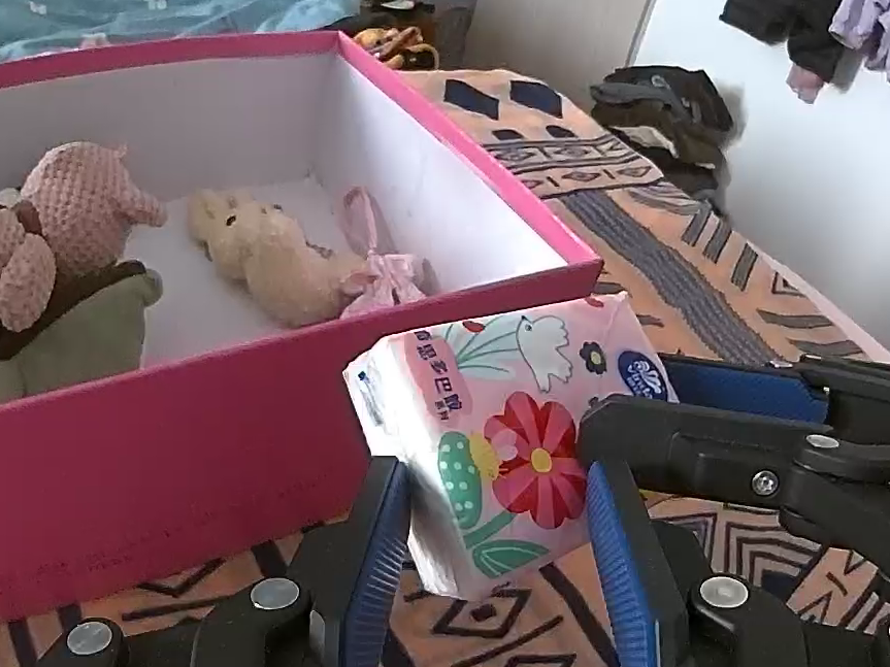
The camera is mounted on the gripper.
Compared with the red flower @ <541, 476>, the pink storage box @ <278, 127> is, in distance from the camera, farther.
To place the pink storage box @ <278, 127> at the red flower, the robot would have to move it horizontally to the right in the image.
Vertical direction of the red flower from the pink storage box @ <278, 127> in the frame: down
